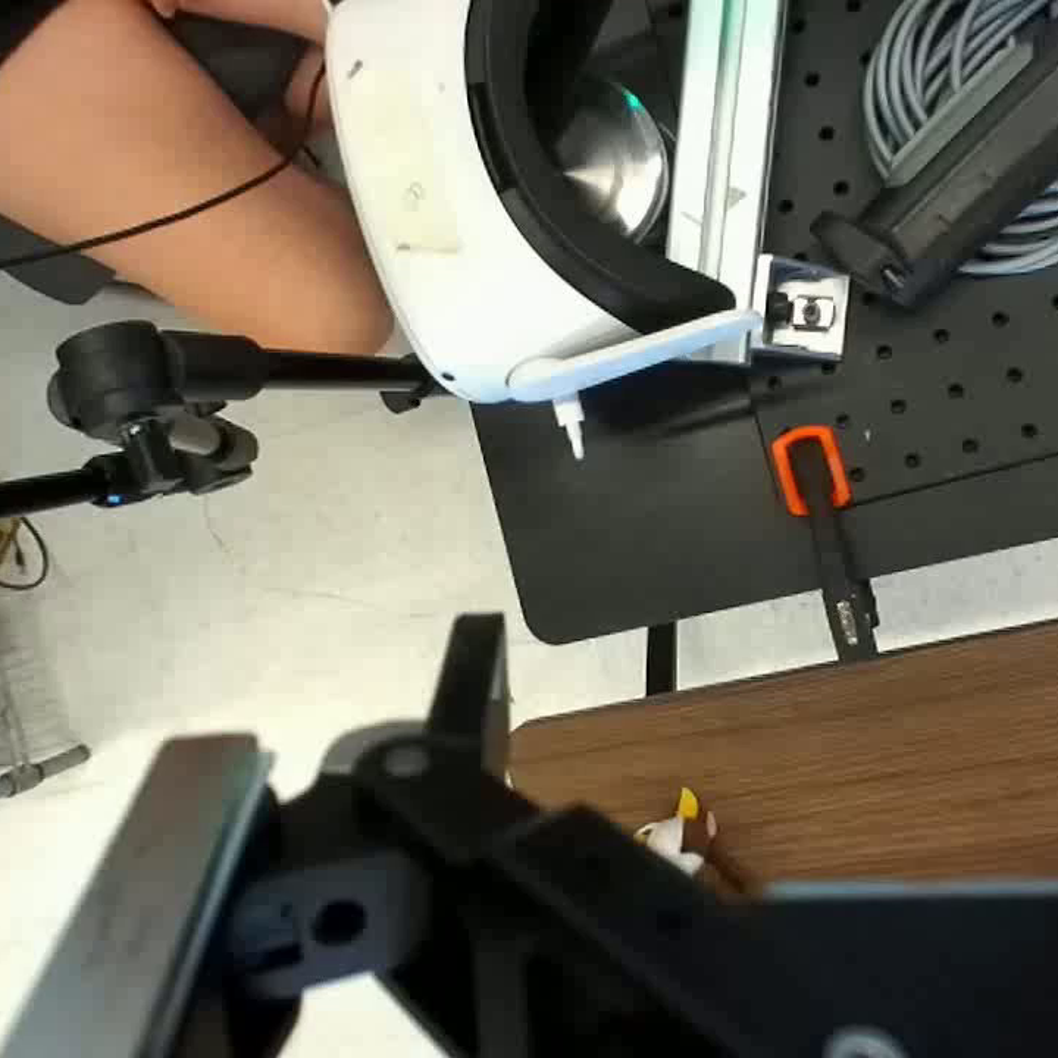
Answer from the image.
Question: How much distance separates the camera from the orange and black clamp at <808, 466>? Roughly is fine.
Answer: The camera sees the orange and black clamp at <808, 466> at a depth of 0.50 m.

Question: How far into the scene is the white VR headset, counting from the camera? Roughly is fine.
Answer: The estimated depth of the white VR headset from the camera is 0.38 m.

